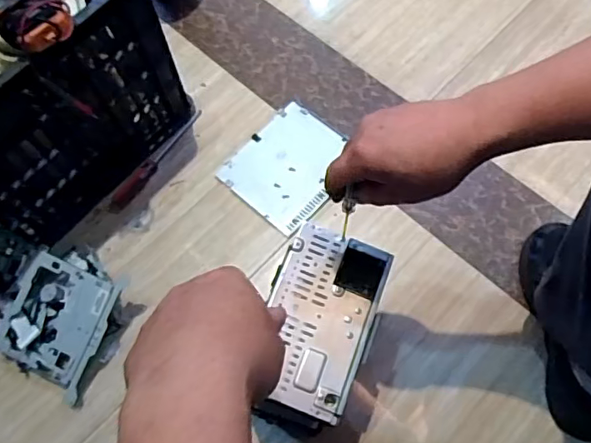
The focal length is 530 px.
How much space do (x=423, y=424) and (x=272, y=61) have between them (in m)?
0.601

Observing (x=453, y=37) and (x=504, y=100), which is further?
(x=453, y=37)

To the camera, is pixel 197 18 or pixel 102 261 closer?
pixel 102 261

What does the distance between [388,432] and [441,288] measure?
0.201m

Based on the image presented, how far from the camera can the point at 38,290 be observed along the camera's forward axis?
28.70 inches

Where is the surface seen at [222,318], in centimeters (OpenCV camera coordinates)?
(-3.5, 4.7, 25.4)

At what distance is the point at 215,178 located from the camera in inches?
31.73

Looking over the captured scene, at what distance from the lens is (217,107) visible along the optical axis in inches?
33.95

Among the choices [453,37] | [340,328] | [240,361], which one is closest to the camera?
[240,361]

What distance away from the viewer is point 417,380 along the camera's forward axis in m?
0.679

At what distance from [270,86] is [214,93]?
0.306 feet

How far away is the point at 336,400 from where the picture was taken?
501 millimetres

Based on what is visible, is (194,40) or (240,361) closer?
(240,361)

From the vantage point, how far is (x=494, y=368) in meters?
0.676

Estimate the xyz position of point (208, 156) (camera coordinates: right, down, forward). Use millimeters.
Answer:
(-135, -101, 826)

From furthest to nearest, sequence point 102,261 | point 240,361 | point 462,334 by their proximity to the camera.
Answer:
point 102,261 → point 462,334 → point 240,361

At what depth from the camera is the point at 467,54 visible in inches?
34.35

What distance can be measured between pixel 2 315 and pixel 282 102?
51.1cm

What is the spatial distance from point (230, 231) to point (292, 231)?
0.091 meters

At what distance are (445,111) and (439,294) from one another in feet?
1.294

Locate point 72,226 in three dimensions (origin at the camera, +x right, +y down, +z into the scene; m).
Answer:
(-0.335, 0.008, 0.797)

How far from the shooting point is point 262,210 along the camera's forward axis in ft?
2.562

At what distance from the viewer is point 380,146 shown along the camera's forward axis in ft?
1.271
